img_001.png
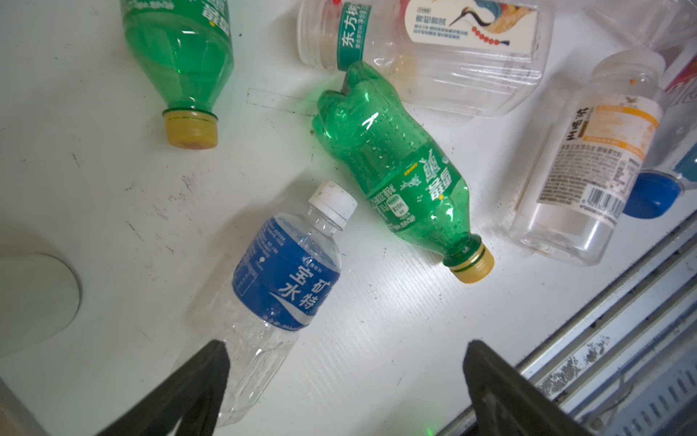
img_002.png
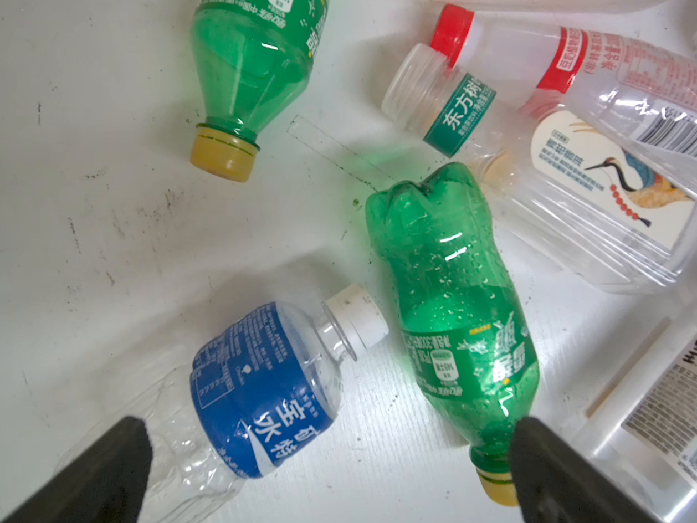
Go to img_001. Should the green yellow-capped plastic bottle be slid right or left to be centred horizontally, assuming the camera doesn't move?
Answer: right
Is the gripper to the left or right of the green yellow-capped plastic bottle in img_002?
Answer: left
